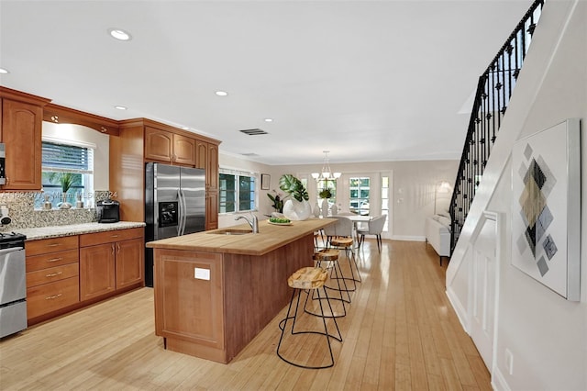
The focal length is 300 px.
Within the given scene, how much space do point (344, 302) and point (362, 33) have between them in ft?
9.41

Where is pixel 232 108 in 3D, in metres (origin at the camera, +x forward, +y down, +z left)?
(3.70, -1.07, 0.75)

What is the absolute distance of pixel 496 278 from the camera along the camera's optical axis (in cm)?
202

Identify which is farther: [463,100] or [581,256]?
[463,100]

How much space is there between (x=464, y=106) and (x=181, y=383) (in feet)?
13.2

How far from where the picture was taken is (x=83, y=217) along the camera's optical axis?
4.02 metres

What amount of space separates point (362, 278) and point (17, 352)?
3.99m

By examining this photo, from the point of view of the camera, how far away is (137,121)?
13.7ft

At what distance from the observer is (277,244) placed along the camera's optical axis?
2328mm

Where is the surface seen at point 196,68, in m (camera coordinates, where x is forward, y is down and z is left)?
(2.57, -1.08, 0.83)

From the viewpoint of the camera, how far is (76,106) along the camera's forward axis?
3586 mm

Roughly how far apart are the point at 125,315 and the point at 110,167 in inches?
88.6

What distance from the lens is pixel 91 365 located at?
2.28 meters

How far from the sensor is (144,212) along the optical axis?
4184 millimetres

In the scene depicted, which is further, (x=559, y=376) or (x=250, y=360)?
(x=250, y=360)

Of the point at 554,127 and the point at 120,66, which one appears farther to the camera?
the point at 120,66

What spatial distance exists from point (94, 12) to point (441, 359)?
339 centimetres

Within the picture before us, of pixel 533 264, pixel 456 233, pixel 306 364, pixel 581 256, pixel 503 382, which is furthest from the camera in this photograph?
pixel 456 233

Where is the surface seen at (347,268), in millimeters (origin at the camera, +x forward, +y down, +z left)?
(5352, 1298, -955)

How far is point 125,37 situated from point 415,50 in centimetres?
207

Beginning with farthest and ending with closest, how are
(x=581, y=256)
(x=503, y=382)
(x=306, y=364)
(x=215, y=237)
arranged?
1. (x=215, y=237)
2. (x=306, y=364)
3. (x=503, y=382)
4. (x=581, y=256)

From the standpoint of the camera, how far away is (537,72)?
60.3 inches

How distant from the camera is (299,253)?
3.89 metres
